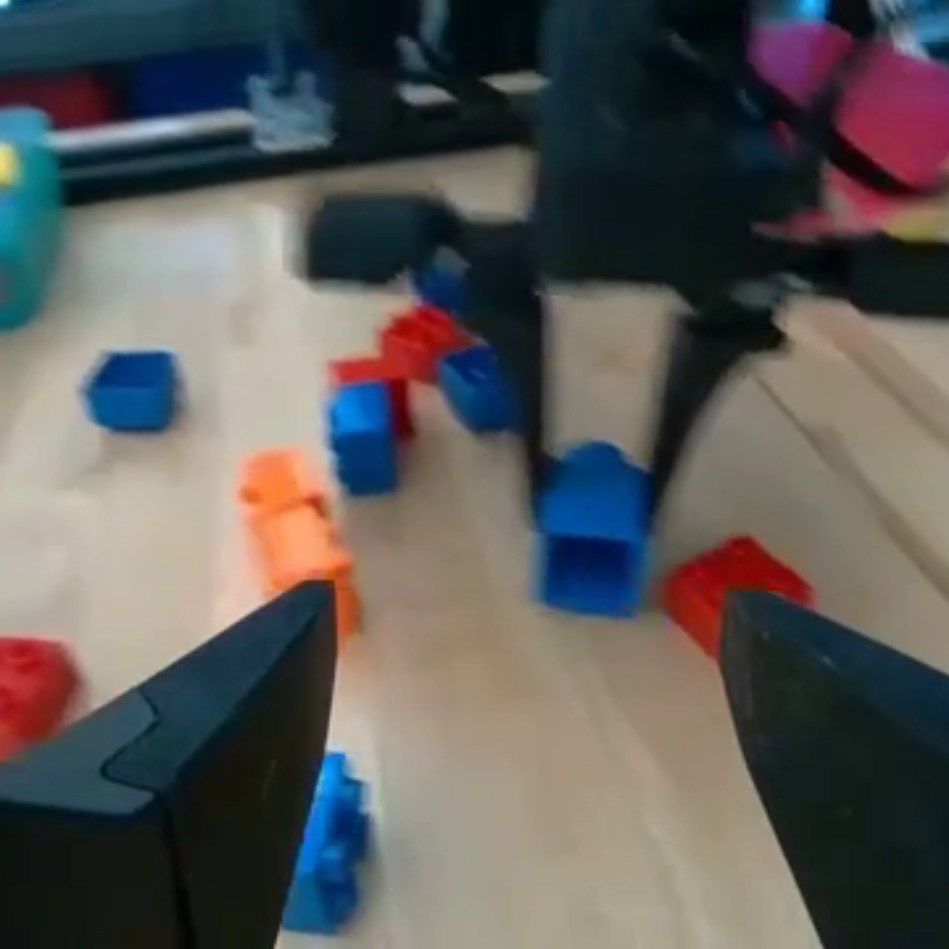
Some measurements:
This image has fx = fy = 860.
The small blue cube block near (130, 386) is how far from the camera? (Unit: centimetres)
roughly 37.7 cm
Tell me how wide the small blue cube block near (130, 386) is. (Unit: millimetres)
roughly 37 mm
